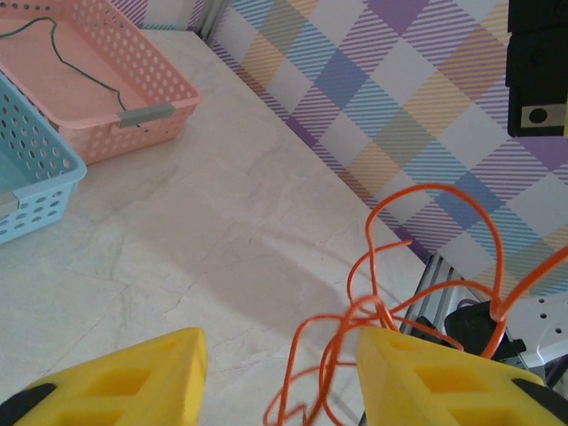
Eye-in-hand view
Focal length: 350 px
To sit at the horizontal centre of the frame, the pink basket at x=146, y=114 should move right.
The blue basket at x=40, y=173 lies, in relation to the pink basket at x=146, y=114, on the left side of it in the image.
